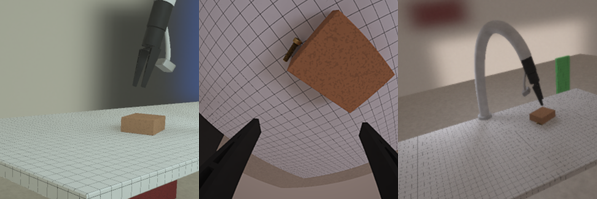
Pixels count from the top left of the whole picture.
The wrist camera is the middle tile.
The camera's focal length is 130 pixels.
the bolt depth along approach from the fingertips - 4.0 inches
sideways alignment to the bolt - Left by 1.1 inches
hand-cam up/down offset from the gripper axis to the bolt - Up by 2.1 inches
